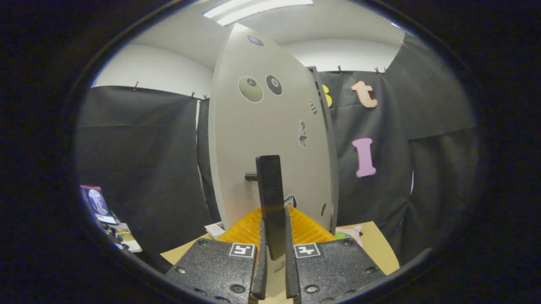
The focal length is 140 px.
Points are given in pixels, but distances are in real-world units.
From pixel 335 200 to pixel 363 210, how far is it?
0.73 m

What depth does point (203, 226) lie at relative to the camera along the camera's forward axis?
0.92m

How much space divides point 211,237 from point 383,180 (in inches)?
52.48

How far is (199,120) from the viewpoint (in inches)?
44.81

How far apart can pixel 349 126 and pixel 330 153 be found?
0.63 m

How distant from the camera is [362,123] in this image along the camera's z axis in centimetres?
83.4

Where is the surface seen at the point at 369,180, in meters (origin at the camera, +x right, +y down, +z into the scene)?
(0.719, 0.232, 0.825)

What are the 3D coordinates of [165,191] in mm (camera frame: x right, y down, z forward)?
(-846, 338, 749)

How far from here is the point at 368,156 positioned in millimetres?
827

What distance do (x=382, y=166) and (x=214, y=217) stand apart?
150.2 centimetres

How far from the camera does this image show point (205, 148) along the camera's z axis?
1085 millimetres

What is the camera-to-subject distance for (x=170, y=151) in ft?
2.83

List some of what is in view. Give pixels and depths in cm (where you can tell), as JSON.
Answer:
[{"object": "strip light", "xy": [253, 8]}, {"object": "tan table", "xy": [378, 249]}, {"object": "shoe cabinet door", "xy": [261, 126]}, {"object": "lit screen", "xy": [98, 204]}, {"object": "small white card", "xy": [215, 229], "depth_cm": 67.0}]

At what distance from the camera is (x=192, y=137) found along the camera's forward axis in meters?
1.06

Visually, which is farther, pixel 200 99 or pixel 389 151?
pixel 200 99

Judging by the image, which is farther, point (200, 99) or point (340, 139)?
point (200, 99)

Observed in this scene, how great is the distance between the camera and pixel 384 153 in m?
0.76
